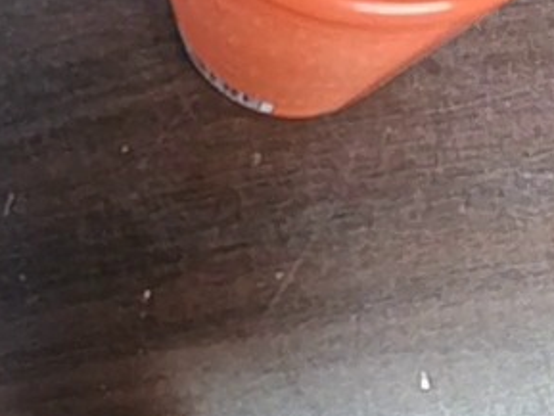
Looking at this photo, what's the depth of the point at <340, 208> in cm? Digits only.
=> 15.2
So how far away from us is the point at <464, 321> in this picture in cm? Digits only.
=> 15.5
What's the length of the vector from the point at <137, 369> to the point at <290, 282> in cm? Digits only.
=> 4.2
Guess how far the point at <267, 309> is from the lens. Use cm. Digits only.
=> 15.1
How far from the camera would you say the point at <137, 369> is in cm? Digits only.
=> 14.8
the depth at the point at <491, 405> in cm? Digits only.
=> 15.6
